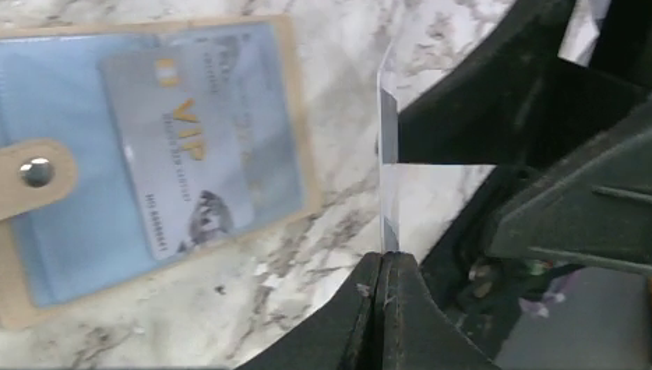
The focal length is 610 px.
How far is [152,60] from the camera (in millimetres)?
271

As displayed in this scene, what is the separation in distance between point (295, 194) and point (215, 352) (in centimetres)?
8.8

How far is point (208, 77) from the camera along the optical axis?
0.951ft

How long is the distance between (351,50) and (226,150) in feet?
0.350

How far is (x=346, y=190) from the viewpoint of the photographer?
1.171 ft

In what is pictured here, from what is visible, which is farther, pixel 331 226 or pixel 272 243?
pixel 331 226

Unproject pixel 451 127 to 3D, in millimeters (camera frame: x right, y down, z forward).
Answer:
(49, -22, 232)

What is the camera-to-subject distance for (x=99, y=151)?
0.838ft

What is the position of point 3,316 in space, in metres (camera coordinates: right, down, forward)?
(-0.114, 0.047, 0.233)

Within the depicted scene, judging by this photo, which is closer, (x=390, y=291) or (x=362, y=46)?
(x=390, y=291)

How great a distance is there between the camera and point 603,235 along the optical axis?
0.176m

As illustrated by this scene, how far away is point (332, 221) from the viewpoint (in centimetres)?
34.8

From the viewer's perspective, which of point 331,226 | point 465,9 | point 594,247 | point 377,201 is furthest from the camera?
point 465,9

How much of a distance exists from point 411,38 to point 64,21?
21.9cm

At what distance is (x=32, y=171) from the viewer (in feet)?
0.704

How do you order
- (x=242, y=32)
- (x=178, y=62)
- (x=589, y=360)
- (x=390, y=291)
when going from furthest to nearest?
(x=589, y=360) > (x=242, y=32) > (x=178, y=62) > (x=390, y=291)

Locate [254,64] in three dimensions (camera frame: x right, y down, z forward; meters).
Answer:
(-0.034, -0.059, 0.309)

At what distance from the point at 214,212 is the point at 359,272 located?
17.5 cm

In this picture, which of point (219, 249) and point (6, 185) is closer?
point (6, 185)

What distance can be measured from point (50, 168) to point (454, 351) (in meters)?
0.176

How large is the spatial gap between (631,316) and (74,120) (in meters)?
0.700

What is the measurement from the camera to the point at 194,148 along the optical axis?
0.285m

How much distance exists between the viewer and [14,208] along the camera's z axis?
0.213 metres
